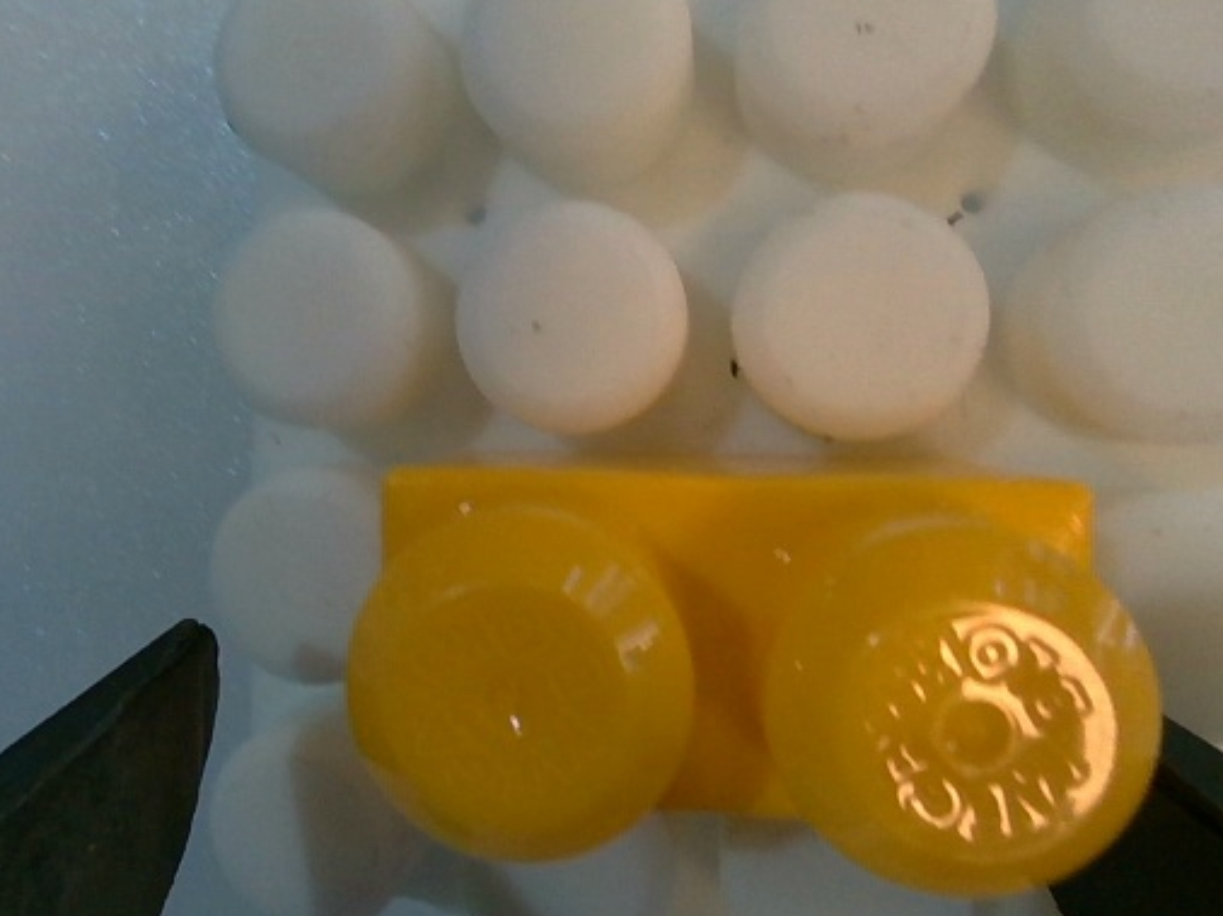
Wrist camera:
Prompt: 2.3 inches wide hole, the small yellow-orange two-stud plastic block pass or not
Yes or no?
Response: Yes

Prompt: Give me the longest visible dimension of the small yellow-orange two-stud plastic block.
Response: Estimated 2.3 inches.

